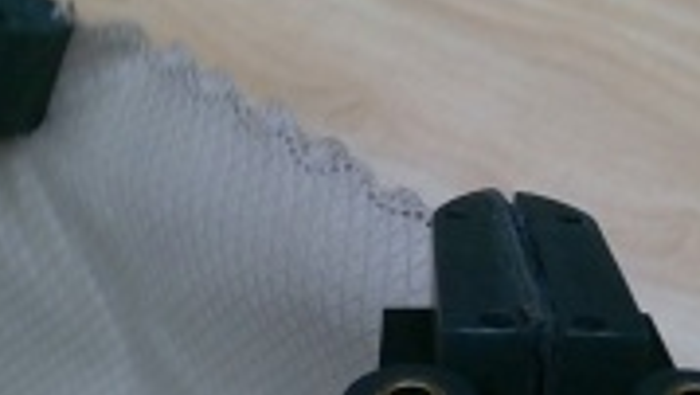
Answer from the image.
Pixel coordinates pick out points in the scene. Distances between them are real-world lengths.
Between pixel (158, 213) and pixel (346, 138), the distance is 11.6 centimeters.
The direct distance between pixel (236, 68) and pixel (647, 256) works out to 14.6 centimeters.
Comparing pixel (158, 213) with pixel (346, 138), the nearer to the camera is pixel (158, 213).
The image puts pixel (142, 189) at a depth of 15.2 centimeters.
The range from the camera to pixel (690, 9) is 26.9 centimeters.
